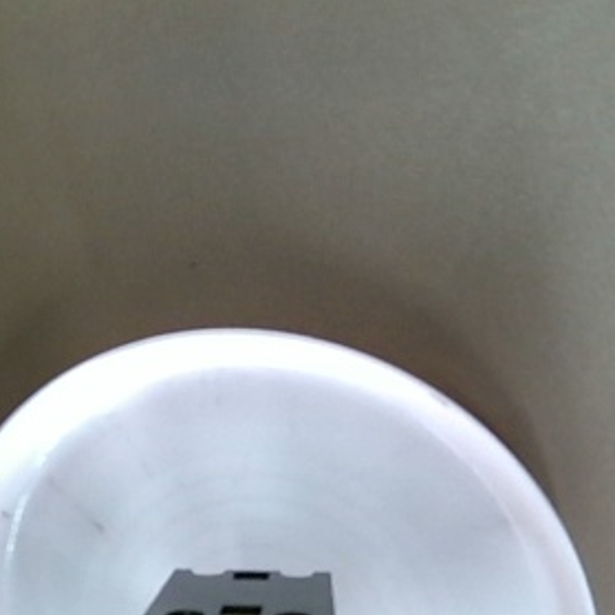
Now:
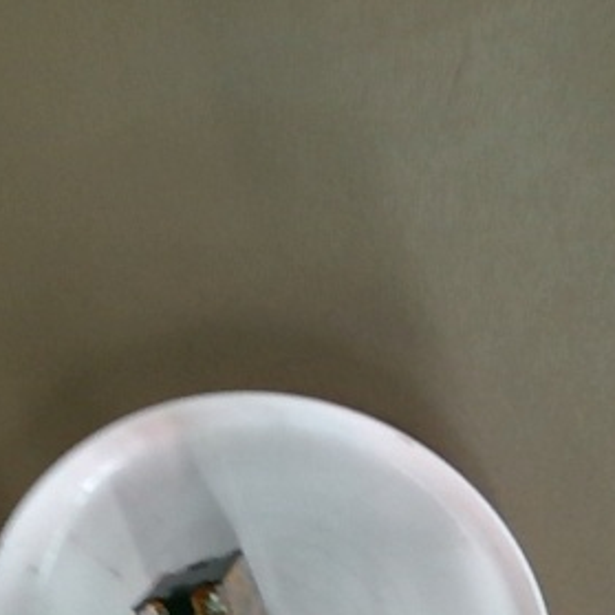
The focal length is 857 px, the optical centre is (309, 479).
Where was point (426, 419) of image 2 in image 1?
[473, 374]
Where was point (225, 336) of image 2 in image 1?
[239, 256]
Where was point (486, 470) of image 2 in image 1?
[540, 440]
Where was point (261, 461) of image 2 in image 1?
[271, 410]
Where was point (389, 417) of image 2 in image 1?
[428, 368]
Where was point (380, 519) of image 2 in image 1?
[407, 489]
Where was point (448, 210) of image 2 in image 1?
[523, 113]
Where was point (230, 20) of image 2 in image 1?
out of view
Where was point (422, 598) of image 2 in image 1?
[450, 585]
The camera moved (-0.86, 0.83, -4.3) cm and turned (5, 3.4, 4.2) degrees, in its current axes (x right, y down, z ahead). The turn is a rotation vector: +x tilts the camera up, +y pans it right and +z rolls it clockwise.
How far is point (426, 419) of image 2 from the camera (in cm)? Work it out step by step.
In image 1: (473, 374)
Lens distortion: small
Corrected for the turn = (473, 374) rotated by (-5, -3.4, -4.2) degrees = (415, 440)
Shift in y = 440 - 419 = 21 px
Pixels from centre = 440 - 479 = -39 px
Depth = (focal length × move down - pixels from centre × move ahead) / shift = (857 × 0.83 - (-39) × (-4.3)) / 21 = (711.31 - 167.7) / 21 = 543.61 / 21 = 25.9 cm
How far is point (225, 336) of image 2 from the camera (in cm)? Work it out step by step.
In image 1: (239, 256)
Lens distortion: small
Corrected for the turn = (239, 256) rotated by (-5, -3.4, -4.2) degrees = (176, 340)
Shift in x = 176 - 225 = -49 px
Pixels from centre = 176 - 309 = -133 px
Depth = (focal length × move right - pixels from centre × move ahead) / shift = (857 × (-0.86) - (-133) × (-4.3)) / (-49) = (-737.02 - 571.9) / (-49) = -1308.92 / (-49) = 26.7 cm
